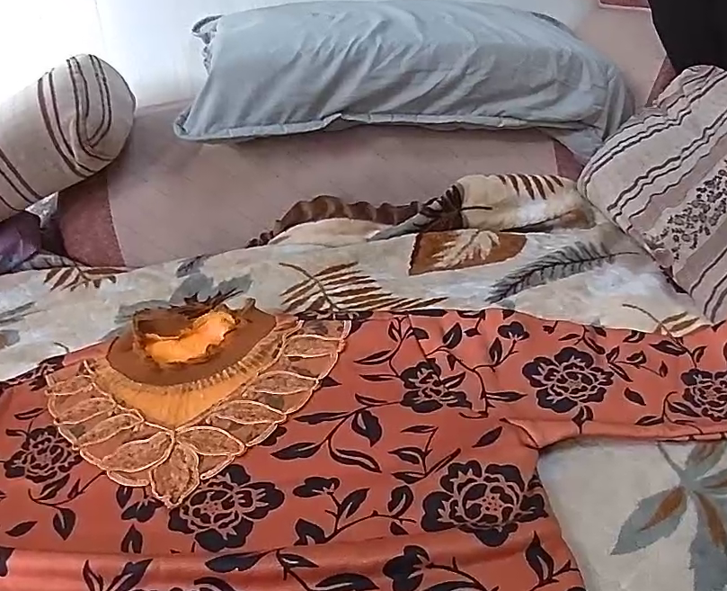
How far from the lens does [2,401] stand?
439 mm

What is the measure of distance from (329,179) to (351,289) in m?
0.206

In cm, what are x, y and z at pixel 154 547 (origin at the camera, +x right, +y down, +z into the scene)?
(-12.8, 15.0, 29.4)

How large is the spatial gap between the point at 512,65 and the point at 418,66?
0.126 metres

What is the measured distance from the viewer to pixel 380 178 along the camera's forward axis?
735mm

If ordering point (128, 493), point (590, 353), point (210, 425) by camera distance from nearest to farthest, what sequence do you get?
point (128, 493) → point (210, 425) → point (590, 353)

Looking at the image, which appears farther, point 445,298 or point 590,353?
point 445,298

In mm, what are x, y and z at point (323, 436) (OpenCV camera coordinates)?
(-28, 99, 381)

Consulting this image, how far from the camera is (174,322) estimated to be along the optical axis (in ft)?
1.674

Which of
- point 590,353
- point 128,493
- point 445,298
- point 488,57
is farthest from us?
point 488,57

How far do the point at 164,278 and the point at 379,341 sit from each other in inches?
12.80

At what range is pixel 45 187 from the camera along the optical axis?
0.611 m

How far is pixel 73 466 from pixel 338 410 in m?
0.210

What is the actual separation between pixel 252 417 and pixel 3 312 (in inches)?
17.61

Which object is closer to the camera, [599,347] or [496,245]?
[599,347]

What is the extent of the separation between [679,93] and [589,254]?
326 mm

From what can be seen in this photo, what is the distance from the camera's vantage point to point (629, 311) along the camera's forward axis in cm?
51.6

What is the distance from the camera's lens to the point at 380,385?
0.435 m

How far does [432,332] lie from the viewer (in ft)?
1.598

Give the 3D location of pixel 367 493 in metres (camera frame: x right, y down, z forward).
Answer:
(0.003, 0.122, 0.329)

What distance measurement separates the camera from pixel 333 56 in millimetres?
632

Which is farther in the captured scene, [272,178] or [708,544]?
[272,178]

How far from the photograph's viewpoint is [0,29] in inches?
31.37
